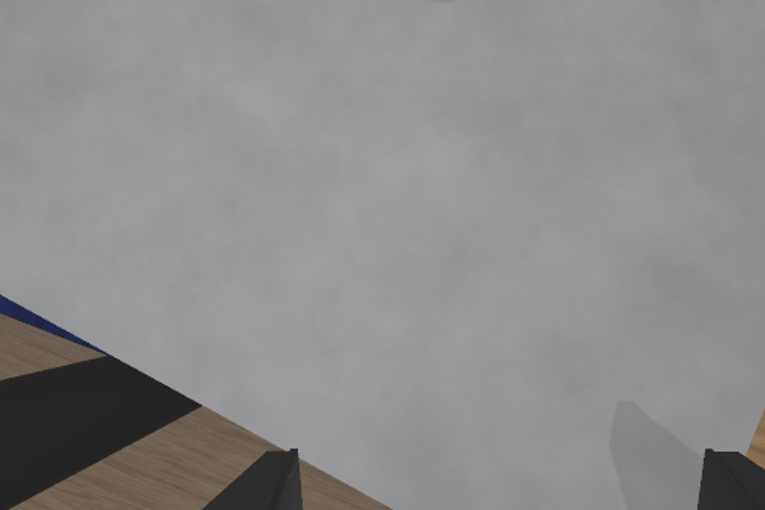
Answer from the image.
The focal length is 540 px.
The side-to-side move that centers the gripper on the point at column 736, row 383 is 0.152 m to the right.
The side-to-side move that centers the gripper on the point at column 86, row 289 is 0.212 m to the left.
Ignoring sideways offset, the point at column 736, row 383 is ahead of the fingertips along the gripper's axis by 0.181 m.
